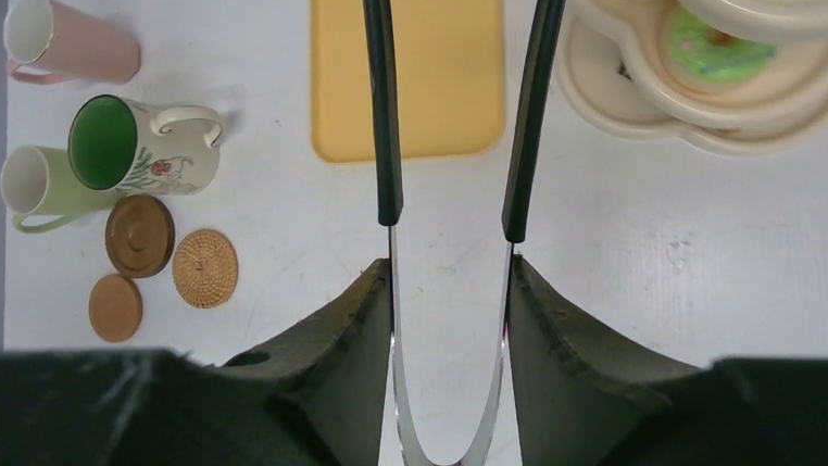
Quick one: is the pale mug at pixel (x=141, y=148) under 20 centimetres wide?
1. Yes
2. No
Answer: 1
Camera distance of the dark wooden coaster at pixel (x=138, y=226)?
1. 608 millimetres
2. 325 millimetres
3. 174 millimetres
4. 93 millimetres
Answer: 1
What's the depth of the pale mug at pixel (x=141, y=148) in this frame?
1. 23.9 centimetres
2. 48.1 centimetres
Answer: 2
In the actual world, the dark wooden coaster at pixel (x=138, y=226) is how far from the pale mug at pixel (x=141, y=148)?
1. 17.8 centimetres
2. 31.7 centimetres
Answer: 1
